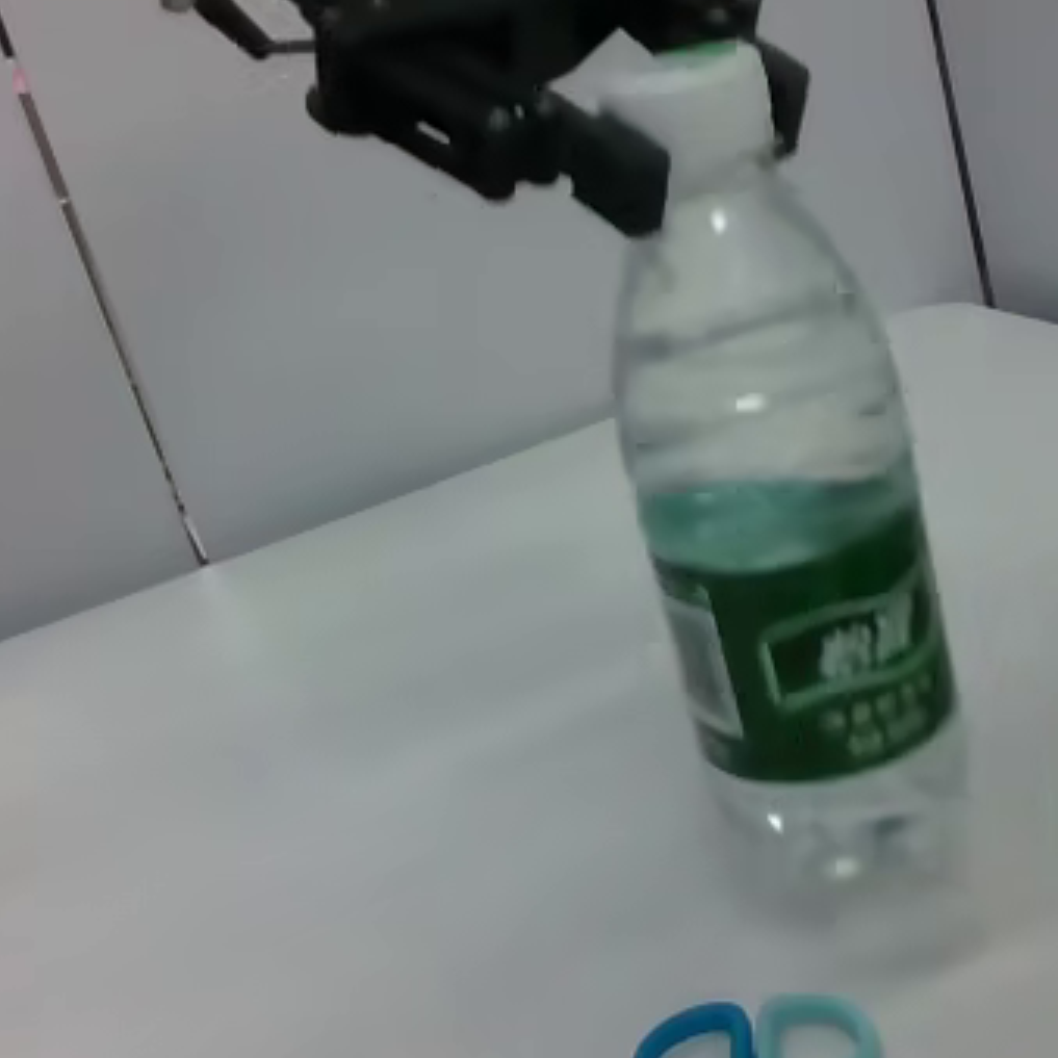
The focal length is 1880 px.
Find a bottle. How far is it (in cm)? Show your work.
Pixel: (756, 385)
Endpoints: (639, 500), (908, 446)
Apparent size = √((908 - 639)² + (500 - 446)²) = 274 px
Real size ≈ 5.8 cm
Distance from the camera = focal length × real size / apparent size = 1880 × 5.8 / 274 = 39.8 cm
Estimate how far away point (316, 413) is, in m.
0.858
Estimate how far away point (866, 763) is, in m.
0.406
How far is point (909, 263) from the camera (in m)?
0.930
